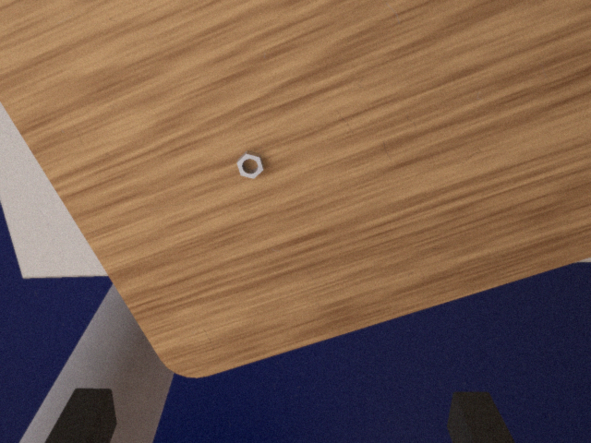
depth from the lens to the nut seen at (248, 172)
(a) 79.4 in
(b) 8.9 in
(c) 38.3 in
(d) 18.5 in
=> b
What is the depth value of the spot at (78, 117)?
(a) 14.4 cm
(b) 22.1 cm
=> b
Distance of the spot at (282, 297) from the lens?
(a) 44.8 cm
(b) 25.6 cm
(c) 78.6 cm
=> b
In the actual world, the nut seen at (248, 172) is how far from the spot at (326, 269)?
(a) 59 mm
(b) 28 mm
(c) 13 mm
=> a
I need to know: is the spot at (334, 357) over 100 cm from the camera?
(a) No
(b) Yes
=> b
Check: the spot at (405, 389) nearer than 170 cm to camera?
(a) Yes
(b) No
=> a
